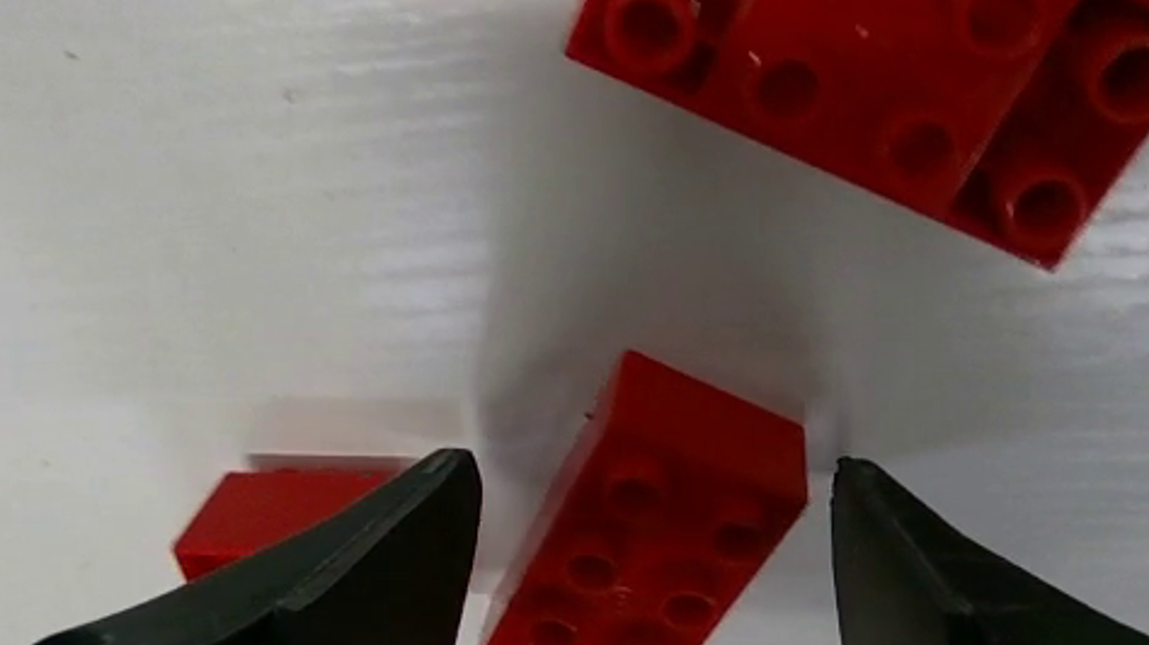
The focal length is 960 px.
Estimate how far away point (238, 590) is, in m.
0.089
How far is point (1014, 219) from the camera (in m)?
0.109
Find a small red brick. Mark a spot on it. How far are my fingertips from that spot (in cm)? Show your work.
Where the fingertips would meet: pixel (642, 477), depth ~ 14.9 cm
Small red brick: pixel (648, 561), depth ~ 14.1 cm
Forward = object depth - fingertip depth = 14.1 - 14.9 = -0.8 cm
Right of the fingertips ~ 0.1 cm
Down from the fingertips ~ 1.2 cm
Straight-line distance = sqrt(forward**2 + right**2 + down**2) = sqrt((-0.8)**2 + 0.1**2 + 1.2**2) = 1.4 cm
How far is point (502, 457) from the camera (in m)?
0.159
